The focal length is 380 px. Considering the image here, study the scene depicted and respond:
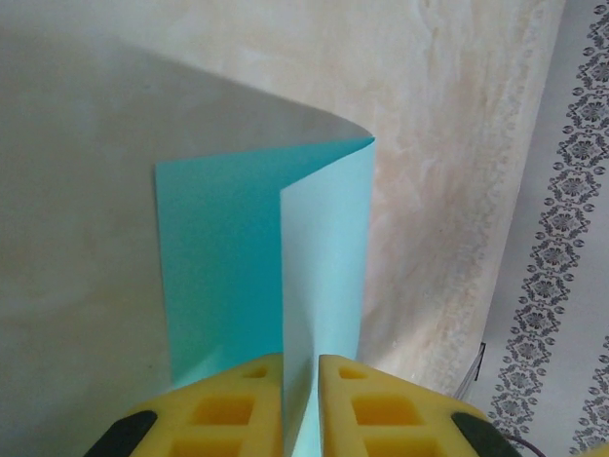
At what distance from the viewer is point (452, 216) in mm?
286

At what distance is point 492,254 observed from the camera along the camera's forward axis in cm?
52.6

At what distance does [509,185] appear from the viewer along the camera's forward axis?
0.503 meters

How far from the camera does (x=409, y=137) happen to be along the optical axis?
18.3cm

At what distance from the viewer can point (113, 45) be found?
0.064 m

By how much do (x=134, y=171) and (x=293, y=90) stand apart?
2.04 inches

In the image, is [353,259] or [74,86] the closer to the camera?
[74,86]

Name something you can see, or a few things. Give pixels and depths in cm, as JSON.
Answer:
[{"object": "paper", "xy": [321, 248], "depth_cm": 12.1}]

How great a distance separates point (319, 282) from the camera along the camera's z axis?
12.4cm

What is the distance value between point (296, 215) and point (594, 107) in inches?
27.62

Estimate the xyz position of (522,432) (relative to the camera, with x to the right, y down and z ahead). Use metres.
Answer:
(0.405, 0.378, 0.703)

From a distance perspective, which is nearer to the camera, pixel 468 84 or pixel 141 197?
pixel 141 197

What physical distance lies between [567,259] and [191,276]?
720 millimetres

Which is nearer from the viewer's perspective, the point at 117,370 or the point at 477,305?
the point at 117,370

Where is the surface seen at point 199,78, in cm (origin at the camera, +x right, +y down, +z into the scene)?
(-2.2, -3.1, 8.0)

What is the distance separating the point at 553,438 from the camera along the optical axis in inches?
26.65

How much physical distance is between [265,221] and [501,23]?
27.4cm

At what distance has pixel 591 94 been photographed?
60.2 cm
